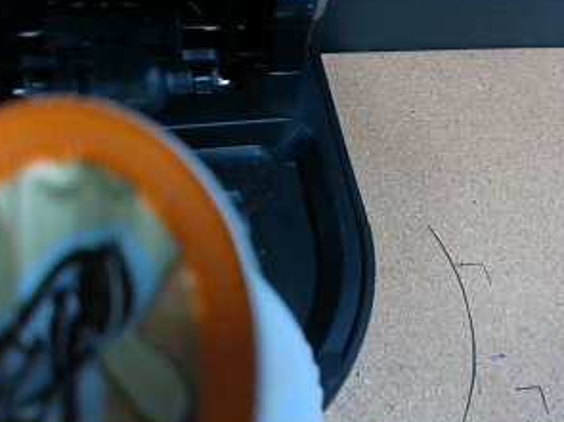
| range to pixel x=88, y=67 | 6.3 inches |
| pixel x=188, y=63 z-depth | 6.5 inches |
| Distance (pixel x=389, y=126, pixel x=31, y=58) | 16.0 inches |
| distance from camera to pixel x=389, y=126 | 20.7 inches |
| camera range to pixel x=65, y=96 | 6.4 inches |
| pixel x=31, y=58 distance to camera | 6.2 inches |
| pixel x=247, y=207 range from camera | 6.5 inches |
